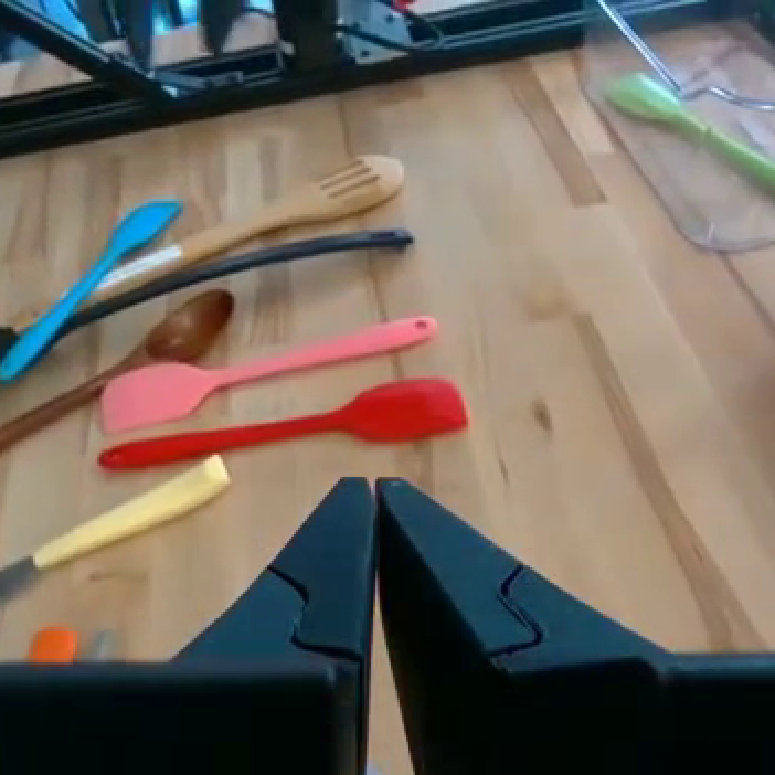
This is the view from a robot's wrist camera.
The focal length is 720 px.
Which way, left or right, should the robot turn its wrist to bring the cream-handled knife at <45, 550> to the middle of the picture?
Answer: left
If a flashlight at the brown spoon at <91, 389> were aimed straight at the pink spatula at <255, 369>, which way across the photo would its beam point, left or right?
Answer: right
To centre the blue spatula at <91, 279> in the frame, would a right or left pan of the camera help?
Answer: left
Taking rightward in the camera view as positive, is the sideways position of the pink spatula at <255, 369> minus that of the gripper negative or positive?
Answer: negative
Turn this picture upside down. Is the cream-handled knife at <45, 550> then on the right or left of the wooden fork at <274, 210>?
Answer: right
